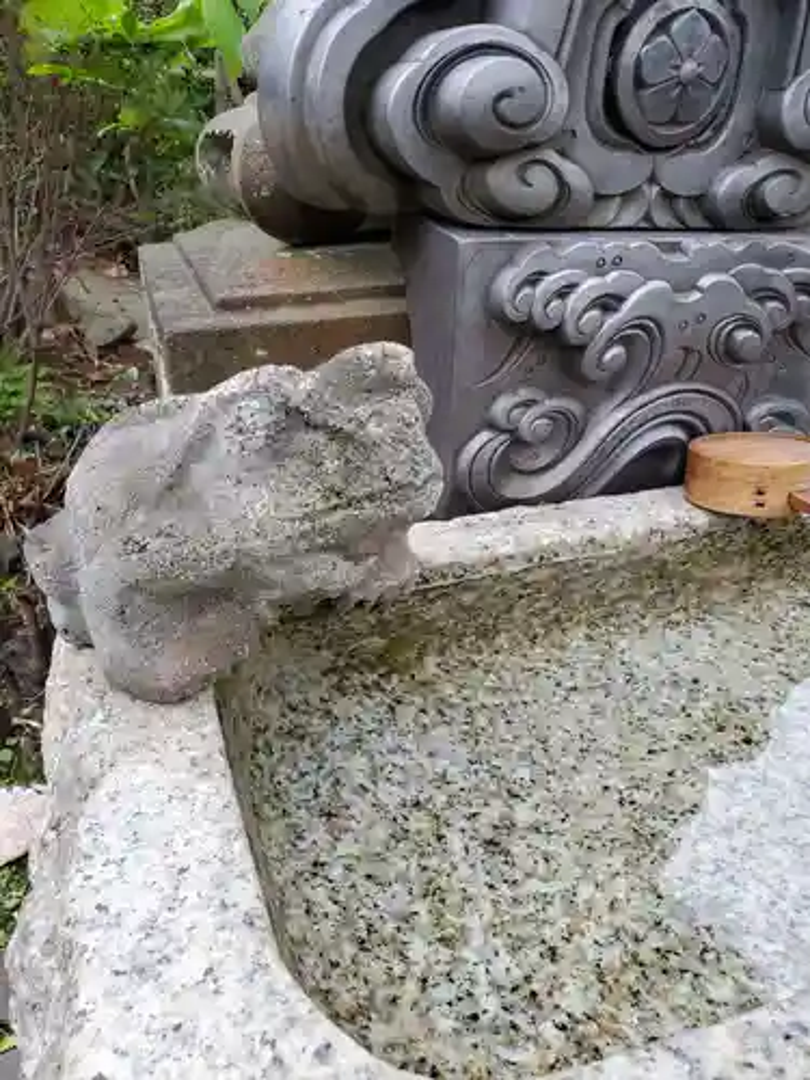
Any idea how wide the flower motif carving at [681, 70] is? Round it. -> approximately 0.1 m
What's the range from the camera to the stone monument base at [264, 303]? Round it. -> approximately 1.3 m
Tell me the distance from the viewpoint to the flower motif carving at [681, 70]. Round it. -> approximately 1.2 m
